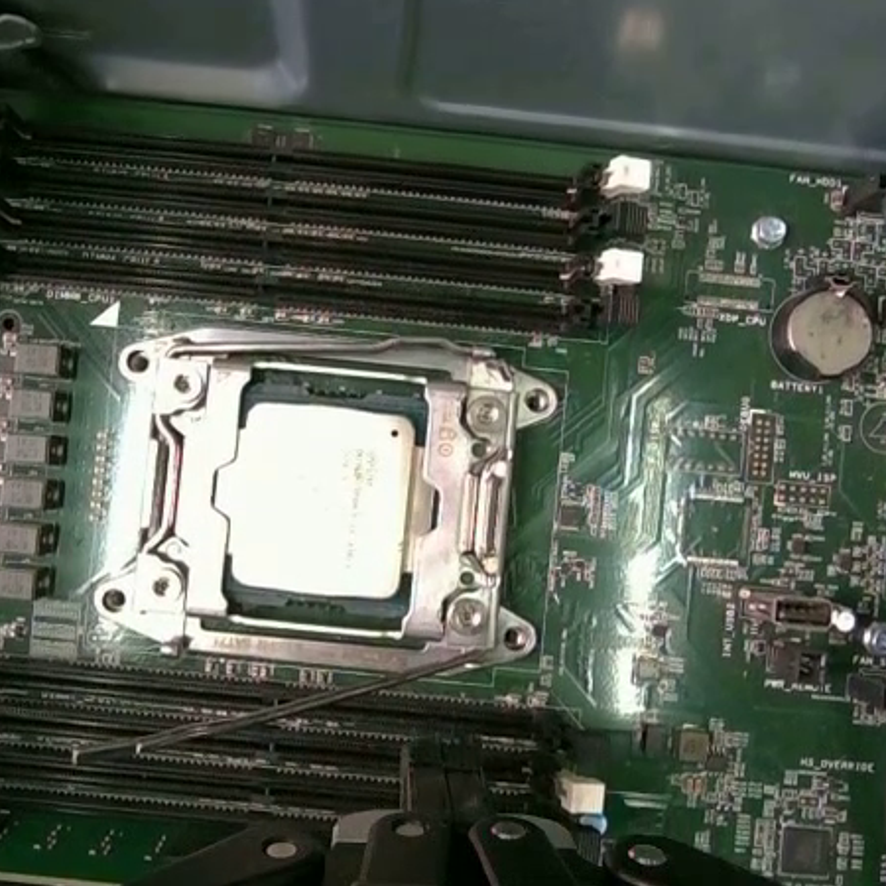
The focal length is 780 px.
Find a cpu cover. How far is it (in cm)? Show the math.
Location: (475, 493)
Endpoints: (148, 482), (504, 515)
Size in the image = sqrt((504 - 148)^2 + (515 - 482)^2) = 358 px
True size ≈ 8.2 cm
Depth = focal length * true size / size in the image = 780 * 8.2 / 358 = 17.9 cm
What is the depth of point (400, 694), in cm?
18.1
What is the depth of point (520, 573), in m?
0.183
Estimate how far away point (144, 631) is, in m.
0.180
